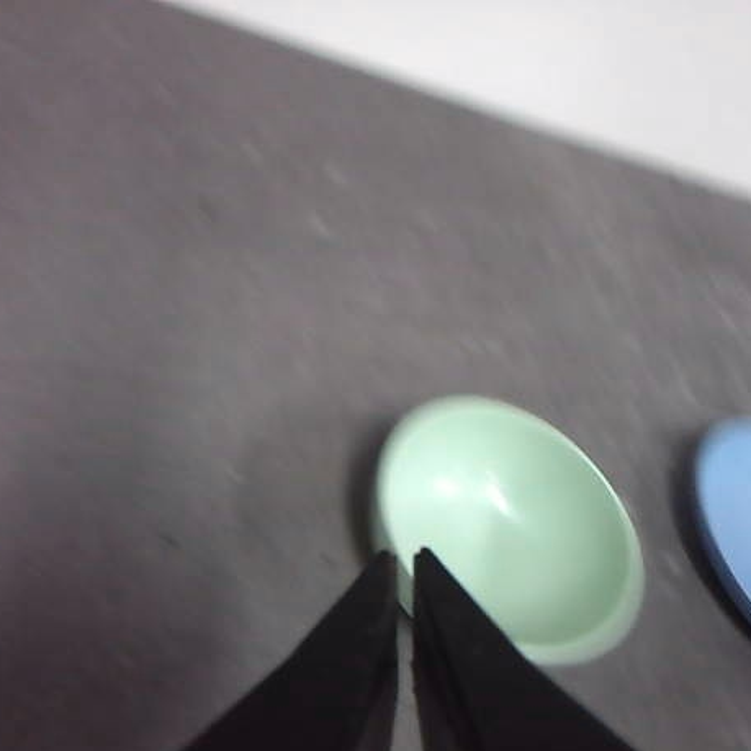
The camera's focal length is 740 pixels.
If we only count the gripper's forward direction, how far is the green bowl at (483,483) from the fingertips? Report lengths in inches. approximately 10.2 inches
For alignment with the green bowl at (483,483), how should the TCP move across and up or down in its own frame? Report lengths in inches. 1.6 inches right, then 4.6 inches down
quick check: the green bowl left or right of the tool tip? right
